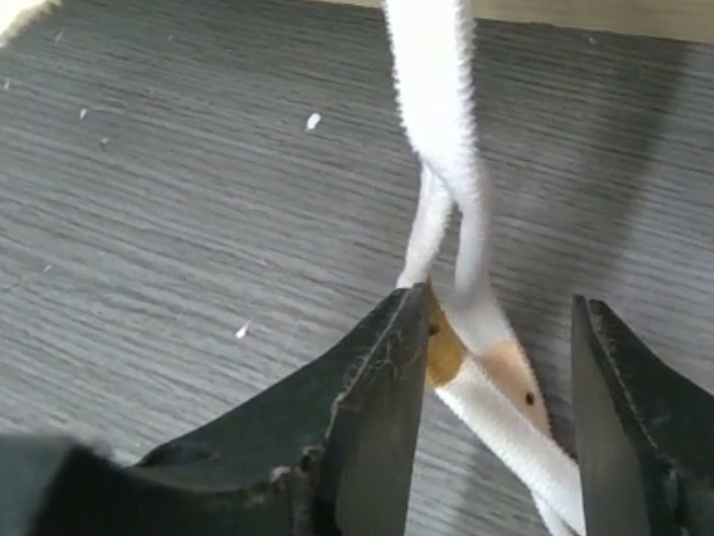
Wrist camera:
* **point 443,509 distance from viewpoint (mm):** 192
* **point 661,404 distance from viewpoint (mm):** 88
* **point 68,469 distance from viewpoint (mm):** 40
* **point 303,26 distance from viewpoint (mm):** 242
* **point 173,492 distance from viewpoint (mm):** 47
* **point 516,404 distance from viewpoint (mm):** 182
